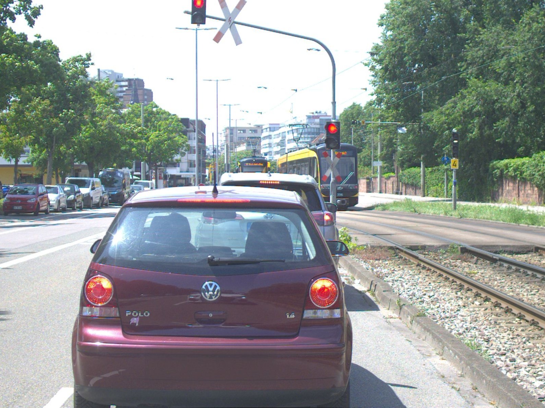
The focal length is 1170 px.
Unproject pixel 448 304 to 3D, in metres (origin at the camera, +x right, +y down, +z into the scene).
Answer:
(2.25, 1.28, 14.90)

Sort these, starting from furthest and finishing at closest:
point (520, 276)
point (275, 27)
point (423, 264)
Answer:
point (275, 27) > point (423, 264) > point (520, 276)

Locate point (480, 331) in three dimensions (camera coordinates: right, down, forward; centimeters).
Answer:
(212, 130, 1197)

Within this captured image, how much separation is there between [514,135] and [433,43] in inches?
343

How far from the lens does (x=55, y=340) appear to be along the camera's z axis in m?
11.0

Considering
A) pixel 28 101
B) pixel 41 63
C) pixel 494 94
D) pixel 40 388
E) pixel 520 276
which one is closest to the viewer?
pixel 40 388

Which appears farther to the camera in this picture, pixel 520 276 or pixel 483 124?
pixel 483 124

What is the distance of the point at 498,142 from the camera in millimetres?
69924

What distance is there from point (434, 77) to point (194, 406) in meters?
71.8

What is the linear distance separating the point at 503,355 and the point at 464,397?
1940 millimetres

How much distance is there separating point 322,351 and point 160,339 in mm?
879

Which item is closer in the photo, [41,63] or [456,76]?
[41,63]

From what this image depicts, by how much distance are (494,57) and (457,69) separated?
2503 mm

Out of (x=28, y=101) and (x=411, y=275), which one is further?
(x=28, y=101)

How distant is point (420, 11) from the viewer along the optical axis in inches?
2845

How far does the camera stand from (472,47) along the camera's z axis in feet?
240

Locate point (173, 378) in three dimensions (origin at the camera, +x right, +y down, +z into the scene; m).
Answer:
(-0.54, 0.95, 6.36)

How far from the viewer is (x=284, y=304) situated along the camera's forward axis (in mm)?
6350

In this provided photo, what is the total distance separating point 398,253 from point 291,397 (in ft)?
58.3

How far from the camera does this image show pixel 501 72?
71439 millimetres

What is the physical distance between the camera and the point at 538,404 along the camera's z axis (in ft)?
25.1

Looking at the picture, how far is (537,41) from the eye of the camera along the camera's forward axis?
67716 millimetres

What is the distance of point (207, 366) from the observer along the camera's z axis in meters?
6.29
